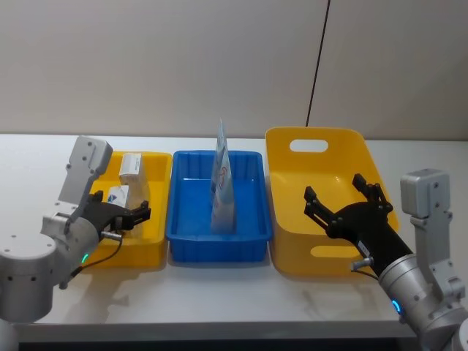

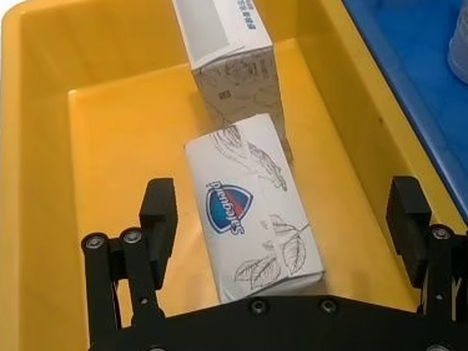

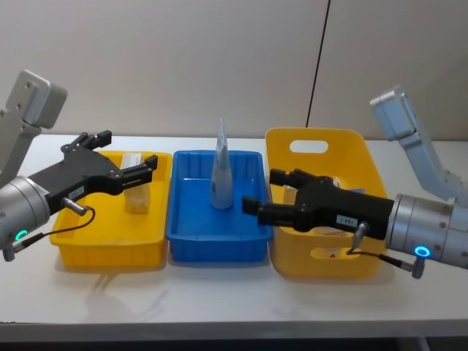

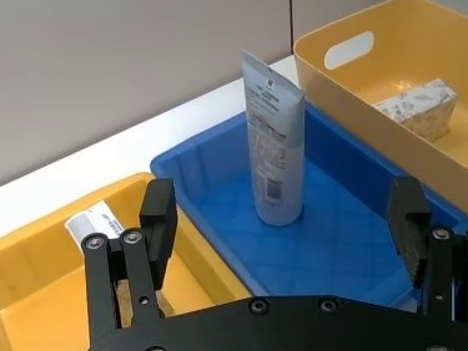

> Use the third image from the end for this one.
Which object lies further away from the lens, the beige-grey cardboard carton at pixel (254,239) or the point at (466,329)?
The beige-grey cardboard carton at pixel (254,239)
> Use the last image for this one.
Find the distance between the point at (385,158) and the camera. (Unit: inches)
Approximately 18.2 inches
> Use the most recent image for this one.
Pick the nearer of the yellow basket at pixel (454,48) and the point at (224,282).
The point at (224,282)
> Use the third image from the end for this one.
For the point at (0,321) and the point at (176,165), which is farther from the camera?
The point at (176,165)
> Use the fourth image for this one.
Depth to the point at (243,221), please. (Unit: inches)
Approximately 19.9 inches
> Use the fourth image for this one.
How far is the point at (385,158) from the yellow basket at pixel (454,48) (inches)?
Approximately 9.0 inches
